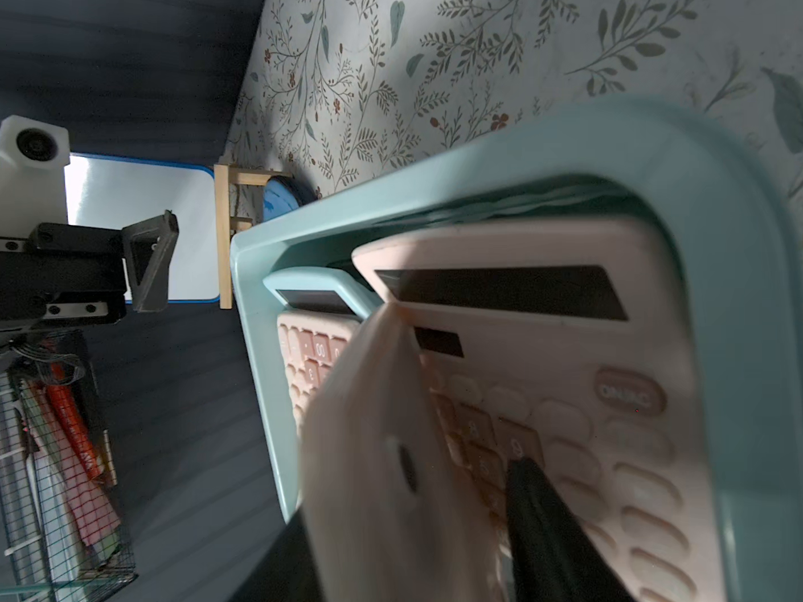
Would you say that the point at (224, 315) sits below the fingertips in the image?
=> no
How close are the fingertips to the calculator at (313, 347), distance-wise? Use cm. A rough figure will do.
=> 15
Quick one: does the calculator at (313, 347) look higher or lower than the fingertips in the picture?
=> higher
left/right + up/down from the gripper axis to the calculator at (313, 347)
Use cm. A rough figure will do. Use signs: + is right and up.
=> [-7, -6]
